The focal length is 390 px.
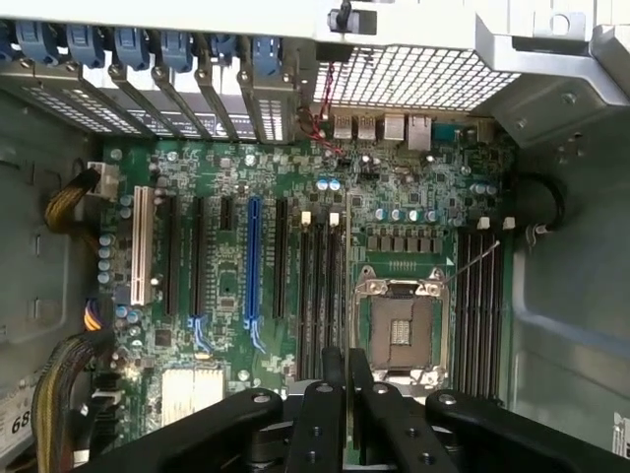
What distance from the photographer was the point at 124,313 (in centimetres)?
28.3

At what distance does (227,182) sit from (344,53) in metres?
0.16

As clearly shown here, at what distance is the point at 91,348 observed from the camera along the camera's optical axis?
0.22m

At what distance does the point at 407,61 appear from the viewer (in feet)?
0.64

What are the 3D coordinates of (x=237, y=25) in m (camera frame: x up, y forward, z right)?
(0.083, 0.148, -0.029)

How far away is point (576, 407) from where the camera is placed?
0.24m

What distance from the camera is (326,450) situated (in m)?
0.08

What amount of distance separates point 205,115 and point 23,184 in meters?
0.11

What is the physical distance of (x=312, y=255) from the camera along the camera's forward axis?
299 mm

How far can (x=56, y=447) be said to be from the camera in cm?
21.4

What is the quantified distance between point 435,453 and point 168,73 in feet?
0.62

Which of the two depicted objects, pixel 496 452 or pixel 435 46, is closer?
pixel 496 452

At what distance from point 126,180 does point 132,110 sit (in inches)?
3.03

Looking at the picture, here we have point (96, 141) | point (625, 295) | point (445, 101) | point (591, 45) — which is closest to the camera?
point (591, 45)

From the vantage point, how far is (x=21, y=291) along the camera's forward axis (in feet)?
0.72

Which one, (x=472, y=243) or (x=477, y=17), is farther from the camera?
(x=472, y=243)

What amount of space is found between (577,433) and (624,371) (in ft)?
0.20

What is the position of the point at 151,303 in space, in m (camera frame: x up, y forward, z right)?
(-0.047, 0.292, -0.124)

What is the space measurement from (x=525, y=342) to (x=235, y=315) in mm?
224

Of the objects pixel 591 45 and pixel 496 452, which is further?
pixel 591 45

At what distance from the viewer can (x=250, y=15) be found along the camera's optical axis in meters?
0.15

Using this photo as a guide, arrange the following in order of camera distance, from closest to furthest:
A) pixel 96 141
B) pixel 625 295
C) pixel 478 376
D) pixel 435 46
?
pixel 435 46 < pixel 625 295 < pixel 96 141 < pixel 478 376

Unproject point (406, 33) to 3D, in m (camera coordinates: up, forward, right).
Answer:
(0.082, 0.152, 0.036)
